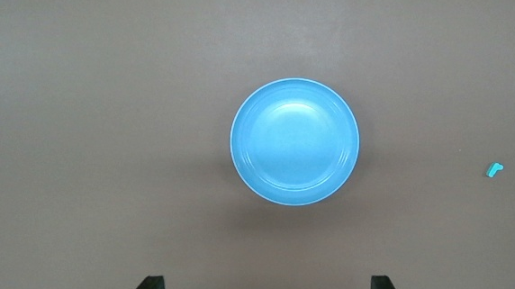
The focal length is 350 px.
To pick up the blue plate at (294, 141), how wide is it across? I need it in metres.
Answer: Approx. 0.198 metres.
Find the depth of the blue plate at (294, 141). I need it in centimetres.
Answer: Approx. 55.4 centimetres.
